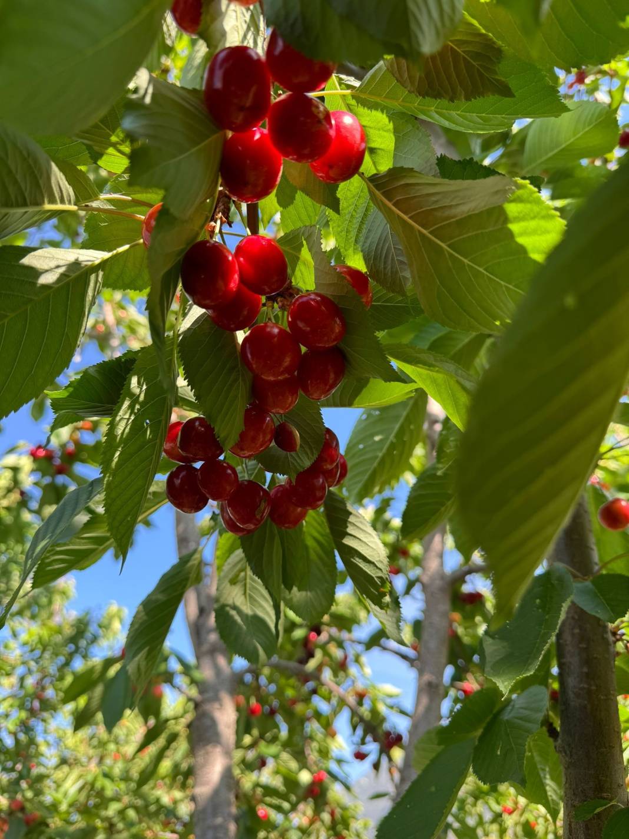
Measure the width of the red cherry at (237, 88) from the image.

19 millimeters

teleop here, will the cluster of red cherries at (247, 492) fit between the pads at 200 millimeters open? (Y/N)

Y

